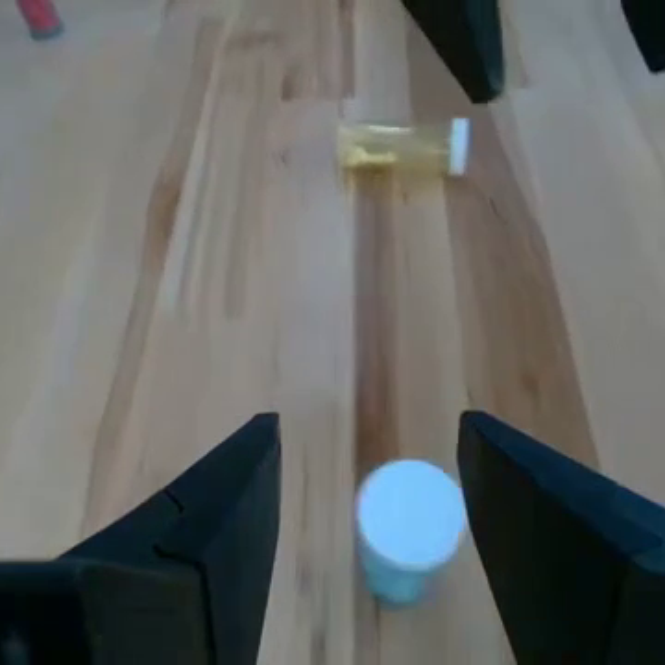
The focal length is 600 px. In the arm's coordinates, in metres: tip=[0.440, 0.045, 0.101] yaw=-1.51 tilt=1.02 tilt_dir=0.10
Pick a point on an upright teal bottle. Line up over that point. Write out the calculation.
Upright teal bottle: pixel (407, 529)
Going straight down, the gripper lands at: (376, 526)
Error right in the image ≈ 0.007 m
Error up in the image ≈ 0.000 m
Image right, in the arm's axes = (cos(yaw), sin(yaw)) = (cos(-1.51), sin(-1.51)) = (0.061, -0.998)
Image up, in the arm's axes = (-sin(yaw), cos(yaw)) = (0.998, 0.061)
Move = error right × image right + error up × image up = 0.007 × (0.061, -0.998) + 0.000 × (0.998, 0.061) = (0.000, -0.007) m
Target = tip + move = (0.440, 0.045) + (0.000, -0.007) = (0.440, 0.038) m
Length of the move = √(0.000² + (-0.007)²) = 0.007 m
Lined up to begin with (within 0.02 m)? 0.007 < 0.02, so yes
